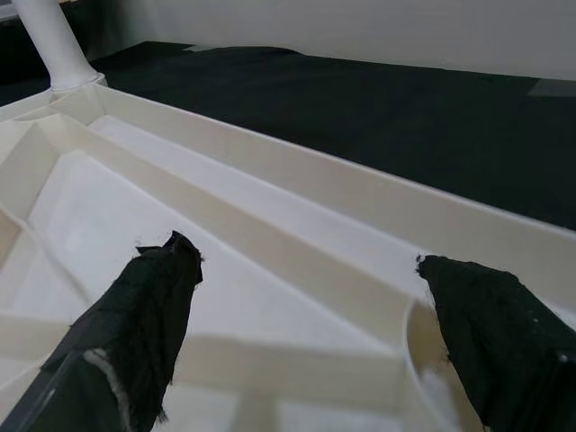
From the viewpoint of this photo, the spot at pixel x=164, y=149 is 286 millimeters away.
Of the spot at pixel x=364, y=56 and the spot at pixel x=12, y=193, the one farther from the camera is the spot at pixel x=364, y=56.
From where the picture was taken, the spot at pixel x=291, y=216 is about 193 millimeters away.
